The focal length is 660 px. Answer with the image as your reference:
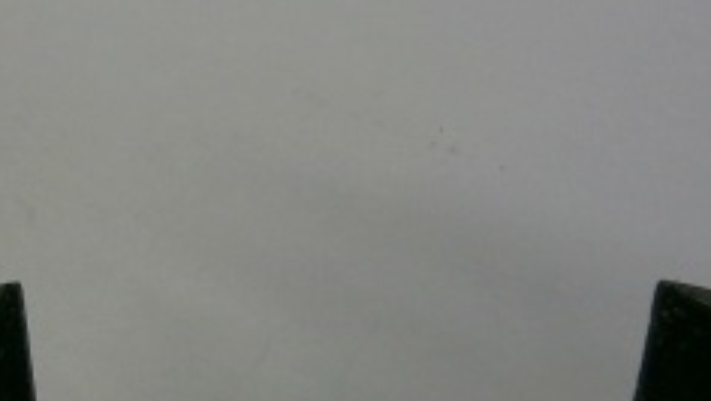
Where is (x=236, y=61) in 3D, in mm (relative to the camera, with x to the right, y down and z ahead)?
(-40, -46, 218)

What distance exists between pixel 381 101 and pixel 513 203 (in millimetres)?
53

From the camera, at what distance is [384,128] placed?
0.652 feet

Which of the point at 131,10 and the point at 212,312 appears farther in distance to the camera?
the point at 131,10

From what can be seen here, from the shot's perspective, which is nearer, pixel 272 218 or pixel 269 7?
pixel 272 218

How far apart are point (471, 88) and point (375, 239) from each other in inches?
2.68

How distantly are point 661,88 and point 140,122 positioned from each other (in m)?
0.159

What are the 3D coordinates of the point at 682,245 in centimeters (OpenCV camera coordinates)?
(8.1, 1.2, 17.4)

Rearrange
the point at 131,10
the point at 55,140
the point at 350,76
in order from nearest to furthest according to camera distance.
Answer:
the point at 55,140 → the point at 350,76 → the point at 131,10

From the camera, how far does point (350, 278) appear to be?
0.531 ft

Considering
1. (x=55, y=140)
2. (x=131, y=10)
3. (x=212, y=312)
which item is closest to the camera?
(x=212, y=312)

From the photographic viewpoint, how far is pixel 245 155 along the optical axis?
18.9 cm

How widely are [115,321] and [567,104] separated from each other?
145 millimetres

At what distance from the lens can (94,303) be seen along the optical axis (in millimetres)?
153

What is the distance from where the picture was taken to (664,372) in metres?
0.095

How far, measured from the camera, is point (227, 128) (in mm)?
196

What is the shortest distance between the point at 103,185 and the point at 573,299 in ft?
0.415

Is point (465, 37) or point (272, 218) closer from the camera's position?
point (272, 218)

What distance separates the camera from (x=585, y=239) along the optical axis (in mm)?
174

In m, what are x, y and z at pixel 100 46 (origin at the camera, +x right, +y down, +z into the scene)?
(-0.088, -0.053, 0.222)

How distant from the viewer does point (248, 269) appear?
0.531 feet

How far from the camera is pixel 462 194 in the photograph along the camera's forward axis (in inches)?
7.17

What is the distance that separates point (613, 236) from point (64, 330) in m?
0.138
